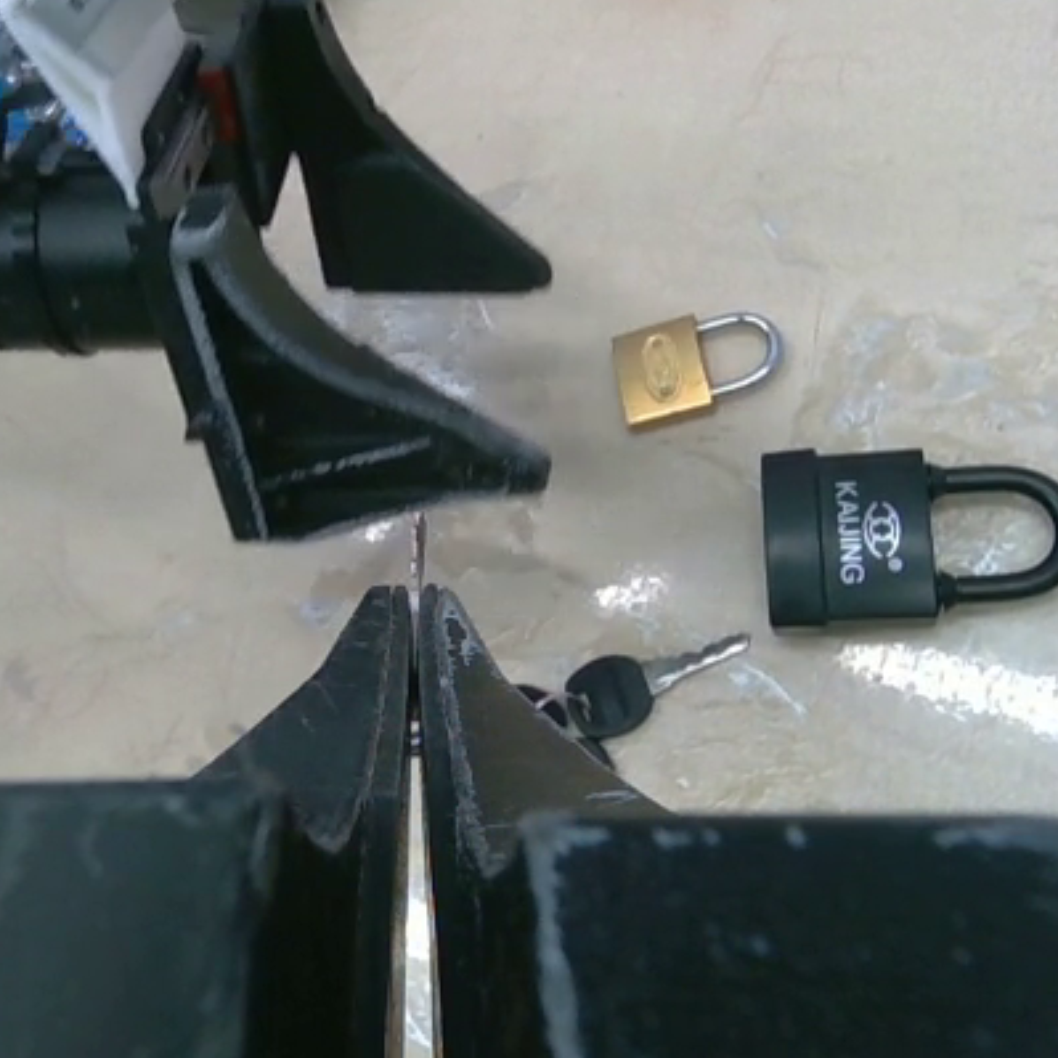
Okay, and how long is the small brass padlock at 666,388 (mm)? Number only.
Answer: 58
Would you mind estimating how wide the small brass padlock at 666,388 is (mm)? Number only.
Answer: 34
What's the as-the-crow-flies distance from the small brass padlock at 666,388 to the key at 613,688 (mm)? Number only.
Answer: 107
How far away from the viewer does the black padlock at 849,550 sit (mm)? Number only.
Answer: 310
